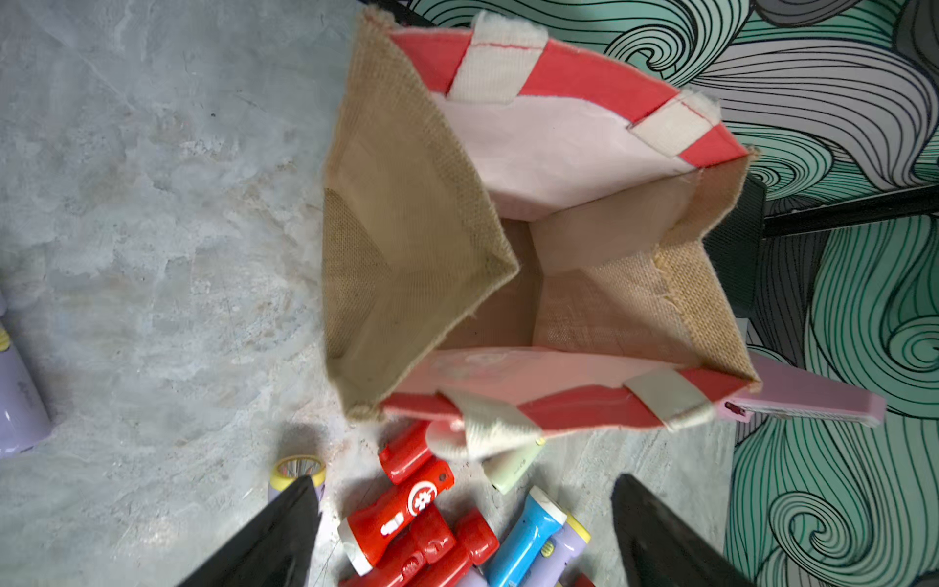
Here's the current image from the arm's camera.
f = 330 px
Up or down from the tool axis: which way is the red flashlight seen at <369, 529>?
Down
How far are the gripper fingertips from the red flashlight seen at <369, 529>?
About 27.2 centimeters
